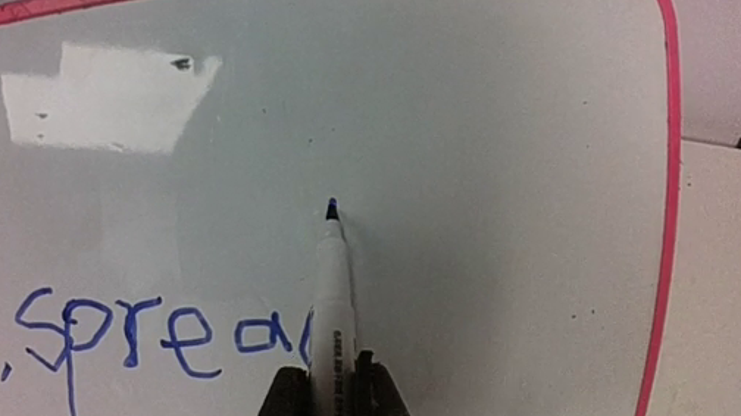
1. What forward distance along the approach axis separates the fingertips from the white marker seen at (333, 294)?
21 millimetres from the fingertips.
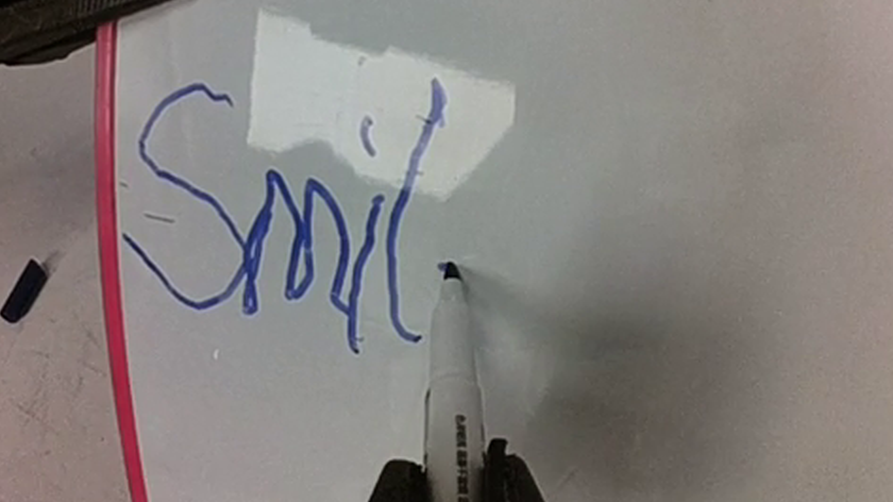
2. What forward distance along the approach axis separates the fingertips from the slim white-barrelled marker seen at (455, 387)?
18 millimetres from the fingertips.
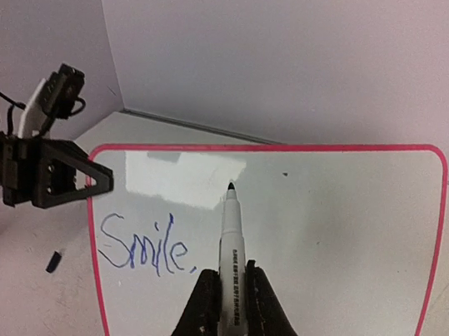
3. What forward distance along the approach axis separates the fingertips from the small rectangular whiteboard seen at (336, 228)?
99 millimetres from the fingertips.
